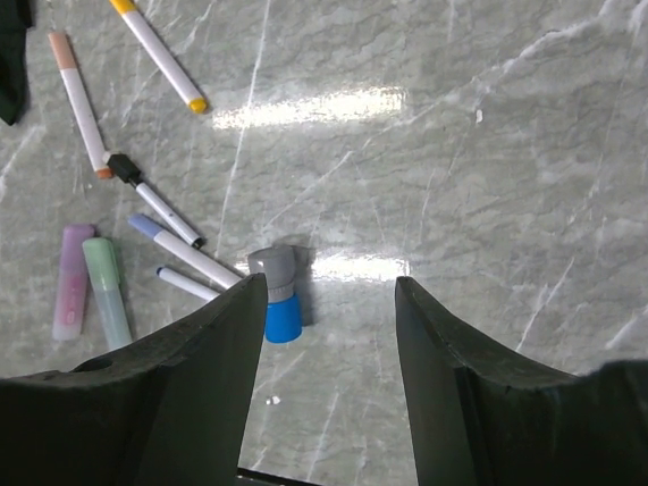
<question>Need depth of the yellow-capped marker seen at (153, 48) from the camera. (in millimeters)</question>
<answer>328 mm</answer>
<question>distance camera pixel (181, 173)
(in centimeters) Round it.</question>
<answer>36 cm</answer>
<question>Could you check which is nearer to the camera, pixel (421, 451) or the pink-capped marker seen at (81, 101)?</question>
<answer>Pixel (421, 451)</answer>
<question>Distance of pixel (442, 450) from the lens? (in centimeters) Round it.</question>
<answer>8 cm</answer>
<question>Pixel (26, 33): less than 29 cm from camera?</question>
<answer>No</answer>
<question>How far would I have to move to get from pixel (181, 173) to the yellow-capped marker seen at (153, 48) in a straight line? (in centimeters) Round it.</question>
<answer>9 cm</answer>
